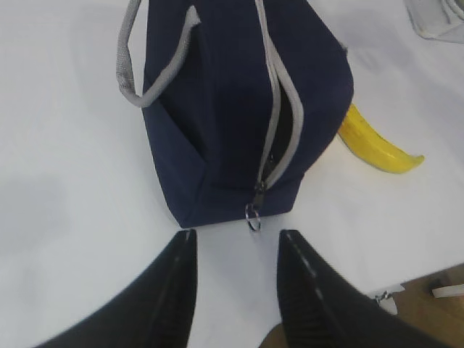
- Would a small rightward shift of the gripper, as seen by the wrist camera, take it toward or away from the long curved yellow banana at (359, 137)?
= toward
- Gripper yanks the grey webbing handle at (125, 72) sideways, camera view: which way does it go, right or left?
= right
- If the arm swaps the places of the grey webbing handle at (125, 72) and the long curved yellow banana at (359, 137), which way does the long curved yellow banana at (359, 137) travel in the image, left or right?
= left
